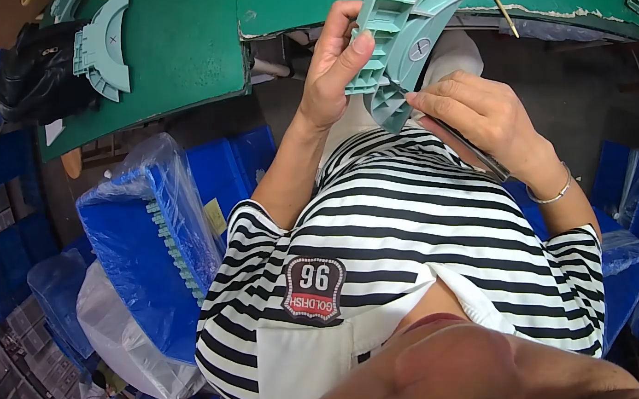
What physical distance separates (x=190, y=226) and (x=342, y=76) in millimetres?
594

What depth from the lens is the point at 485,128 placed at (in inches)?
7.23

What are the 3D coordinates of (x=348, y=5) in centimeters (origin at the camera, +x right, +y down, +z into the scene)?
(1.9, -16.2, 19.7)

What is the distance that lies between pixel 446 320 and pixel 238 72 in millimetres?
446

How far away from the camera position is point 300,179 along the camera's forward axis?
1.134ft

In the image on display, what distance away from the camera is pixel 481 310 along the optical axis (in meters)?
0.185

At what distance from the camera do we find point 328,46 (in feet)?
0.738

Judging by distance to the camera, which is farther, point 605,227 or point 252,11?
point 605,227

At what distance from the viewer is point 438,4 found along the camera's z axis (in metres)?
0.191

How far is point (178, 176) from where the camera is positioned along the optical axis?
25.22 inches

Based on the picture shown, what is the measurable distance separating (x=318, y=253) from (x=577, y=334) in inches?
9.77

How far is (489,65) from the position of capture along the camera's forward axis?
2.890 ft

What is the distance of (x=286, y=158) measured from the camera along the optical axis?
316 mm

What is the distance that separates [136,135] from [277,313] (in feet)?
5.405

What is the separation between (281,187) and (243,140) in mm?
702

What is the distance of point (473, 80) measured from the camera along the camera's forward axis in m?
0.197

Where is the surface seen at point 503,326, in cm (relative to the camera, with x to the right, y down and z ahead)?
(14.3, 10.8, 17.8)

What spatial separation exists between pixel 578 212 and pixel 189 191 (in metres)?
0.782

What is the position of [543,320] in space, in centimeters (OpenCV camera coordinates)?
(18.2, 11.1, 16.8)
